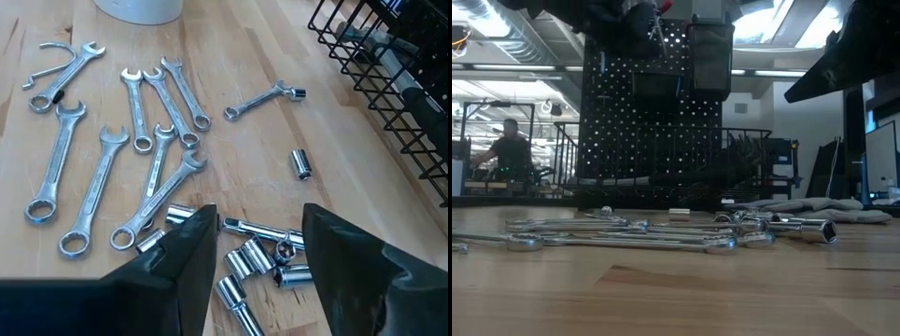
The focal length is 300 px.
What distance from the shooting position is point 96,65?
0.313 meters

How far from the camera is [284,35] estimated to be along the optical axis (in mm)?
442

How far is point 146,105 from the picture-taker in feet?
0.974

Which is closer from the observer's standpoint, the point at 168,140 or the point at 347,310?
the point at 347,310

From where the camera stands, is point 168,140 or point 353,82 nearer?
point 168,140

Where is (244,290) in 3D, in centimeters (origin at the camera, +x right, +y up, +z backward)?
(1.5, -8.7, -21.4)

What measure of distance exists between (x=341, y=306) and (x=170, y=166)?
7.94 inches

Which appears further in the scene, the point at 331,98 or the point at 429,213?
the point at 331,98

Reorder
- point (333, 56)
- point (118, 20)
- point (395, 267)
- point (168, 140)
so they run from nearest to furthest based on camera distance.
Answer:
point (395, 267)
point (168, 140)
point (118, 20)
point (333, 56)

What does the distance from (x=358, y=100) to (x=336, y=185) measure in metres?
0.156

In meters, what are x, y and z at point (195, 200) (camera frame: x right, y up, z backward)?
(-0.023, -0.027, -0.247)

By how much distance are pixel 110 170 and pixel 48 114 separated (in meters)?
0.079

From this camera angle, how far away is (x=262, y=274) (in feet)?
0.733

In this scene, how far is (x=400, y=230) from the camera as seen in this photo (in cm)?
27.8

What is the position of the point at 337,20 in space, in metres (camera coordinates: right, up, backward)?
(0.200, 0.261, -0.520)

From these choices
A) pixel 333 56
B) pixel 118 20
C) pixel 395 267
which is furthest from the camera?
pixel 333 56

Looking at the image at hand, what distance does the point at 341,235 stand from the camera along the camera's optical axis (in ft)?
0.255

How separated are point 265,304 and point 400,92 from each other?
0.907 feet

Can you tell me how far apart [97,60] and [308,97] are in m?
0.243

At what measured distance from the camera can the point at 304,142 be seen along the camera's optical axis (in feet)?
1.043

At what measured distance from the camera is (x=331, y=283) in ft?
0.279

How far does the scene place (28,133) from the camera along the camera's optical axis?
0.813ft

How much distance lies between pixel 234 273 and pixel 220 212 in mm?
53
